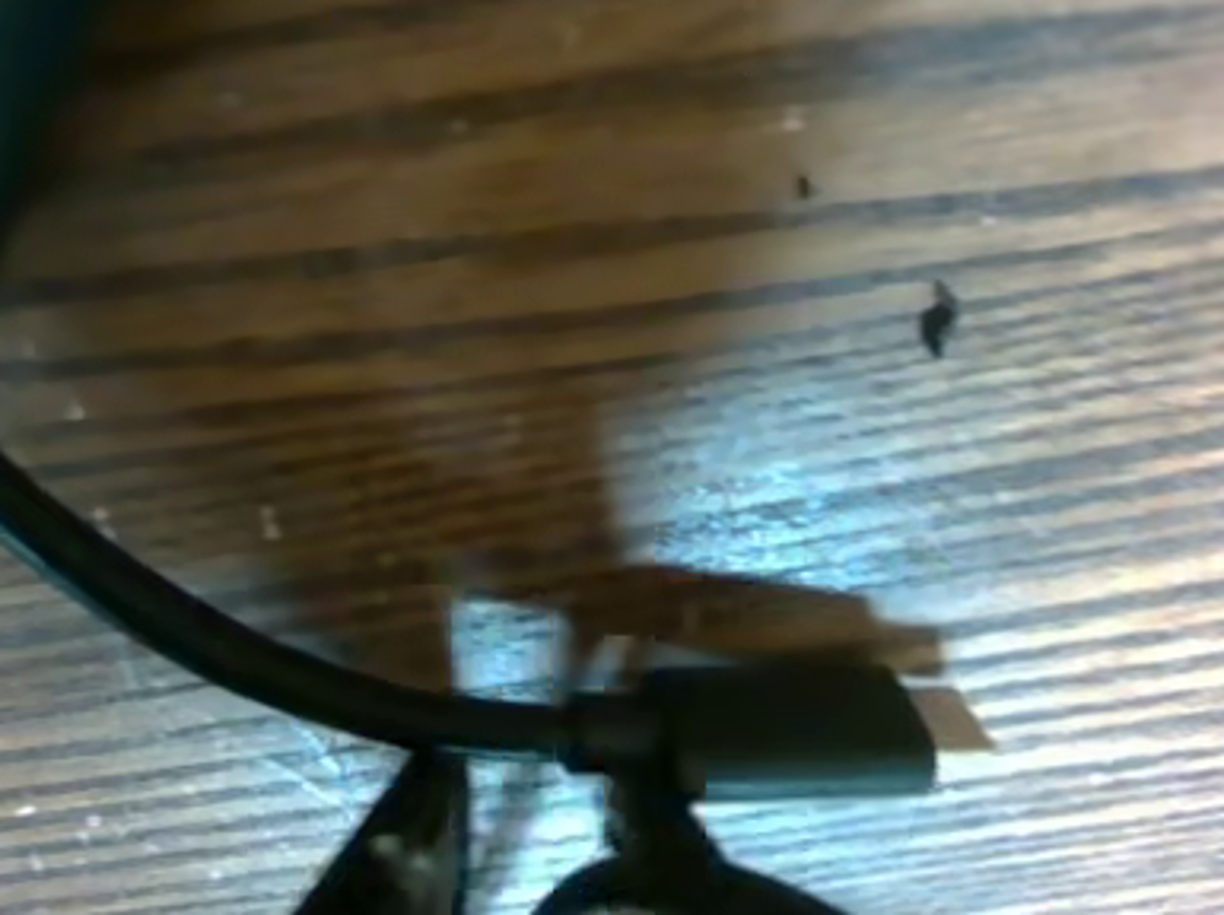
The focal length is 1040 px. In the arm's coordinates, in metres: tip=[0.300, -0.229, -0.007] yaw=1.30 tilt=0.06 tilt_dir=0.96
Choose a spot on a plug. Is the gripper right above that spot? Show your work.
Plug: pixel (790, 732)
Where the gripper would land: (546, 796)
Offset right in the image ≈ 0.020 m
Offset up in the image ≈ 0.014 m
Image right, in the arm's axes = (cos(yaw), sin(yaw)) = (cos(1.30), sin(1.30)) = (0.267, 0.964)
Image up, in the arm's axes = (-sin(yaw), cos(yaw)) = (-0.964, 0.267)
Move = offset right × image right + offset up × image up = 0.020 × (0.267, 0.964) + 0.014 × (-0.964, 0.267) = (-0.008, 0.023) m
Target = tip + move = (0.300, -0.229) + (-0.008, 0.023) = (0.292, -0.206) m
Length of the move = √((-0.008)² + 0.023²) = 0.024 m
Lined up (within 0.02 m)? 0.024 ≥ 0.02, so no
